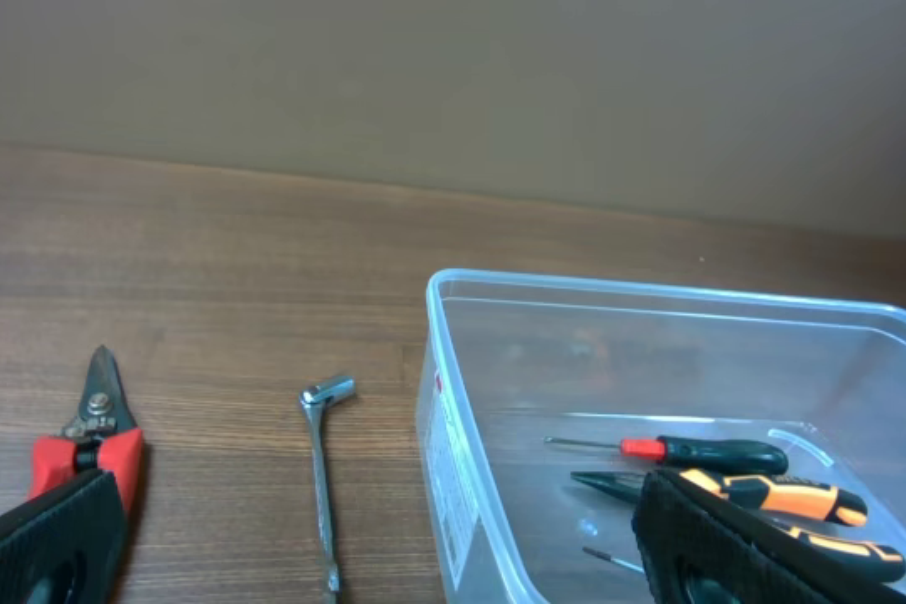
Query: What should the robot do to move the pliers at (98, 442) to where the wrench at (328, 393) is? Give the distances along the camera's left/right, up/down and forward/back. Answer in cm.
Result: 11.1 cm to the right, then 1.7 cm up, then 5.1 cm forward.
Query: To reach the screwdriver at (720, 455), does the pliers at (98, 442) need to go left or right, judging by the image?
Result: Right.
